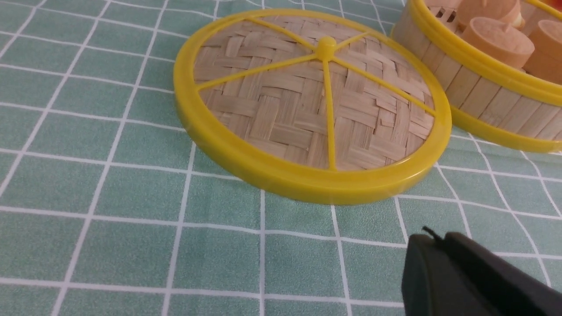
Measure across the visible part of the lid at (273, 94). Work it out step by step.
Real size ≈ 20.3 cm
Edges: (176, 65), (444, 147)
Apparent size = √((444 - 176)² + (147 - 65)²) = 280 px
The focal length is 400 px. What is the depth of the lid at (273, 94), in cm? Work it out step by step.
Distance = focal length × real size / apparent size = 400 × 20.3 / 280 = 29.0 cm
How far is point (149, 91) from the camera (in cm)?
28.8
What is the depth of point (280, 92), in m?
0.27
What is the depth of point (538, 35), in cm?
39.3
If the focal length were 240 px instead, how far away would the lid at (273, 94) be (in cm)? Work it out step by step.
Distance = focal length × real size / apparent size = 240 × 20.3 / 280 = 17.4 cm
